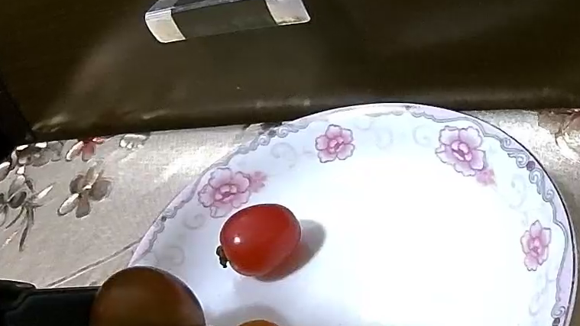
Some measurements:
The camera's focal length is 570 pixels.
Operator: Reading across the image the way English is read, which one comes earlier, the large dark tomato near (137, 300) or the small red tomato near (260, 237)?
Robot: the large dark tomato
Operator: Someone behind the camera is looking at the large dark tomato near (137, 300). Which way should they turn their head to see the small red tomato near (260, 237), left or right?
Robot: right
